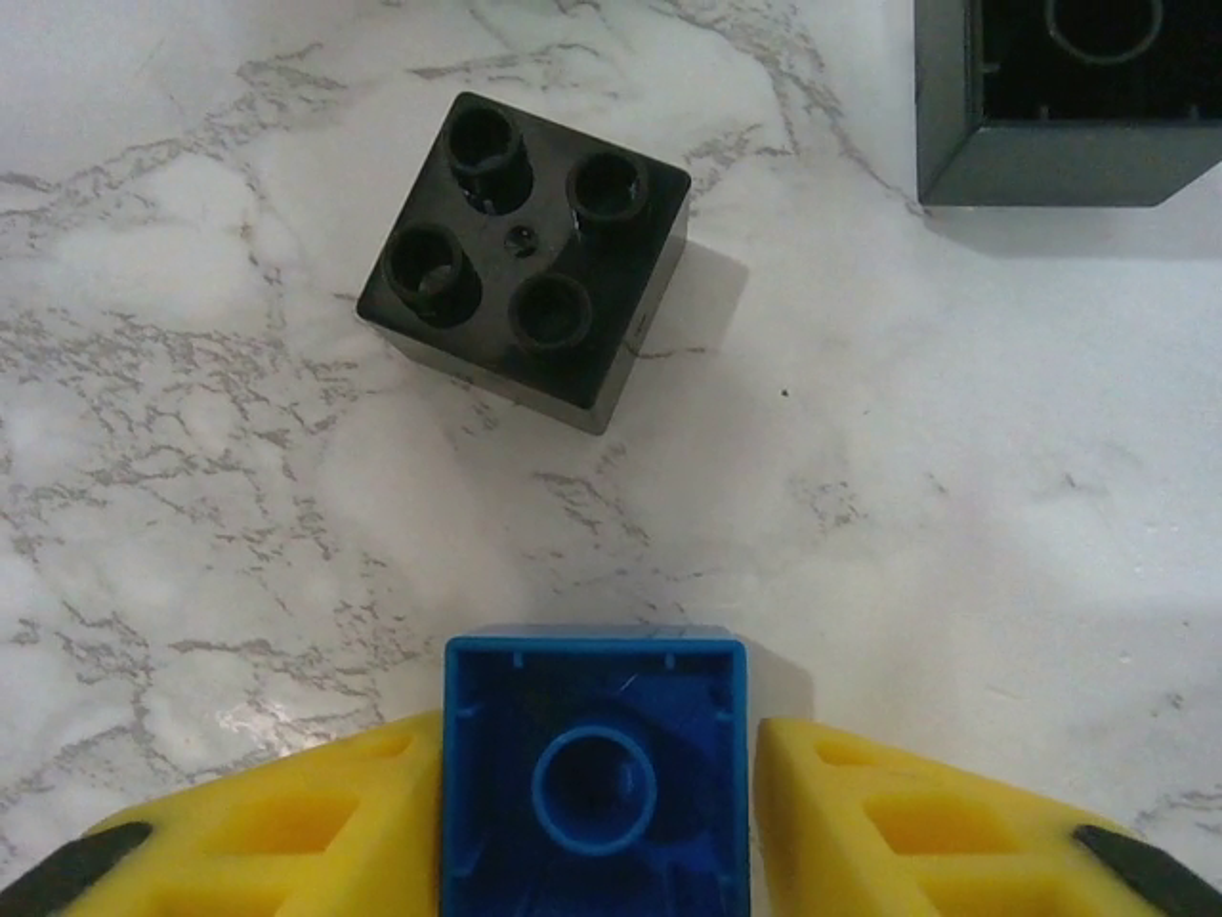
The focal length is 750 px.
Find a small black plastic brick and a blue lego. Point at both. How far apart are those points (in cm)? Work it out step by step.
Small black plastic brick: at (524, 268), depth ≈ 9.0 cm
Blue lego: at (596, 778), depth ≈ 8.4 cm
Difference across the image ≈ 5.9 cm
Depth difference = 9.0 - 8.4 = 0.6 cm
Total distance = √(difference across the image² + depth difference²) = √(5.9² + 0.6²) = 5.9 cm
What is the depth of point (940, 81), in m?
0.095
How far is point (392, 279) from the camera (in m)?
0.087
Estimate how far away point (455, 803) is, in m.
0.079
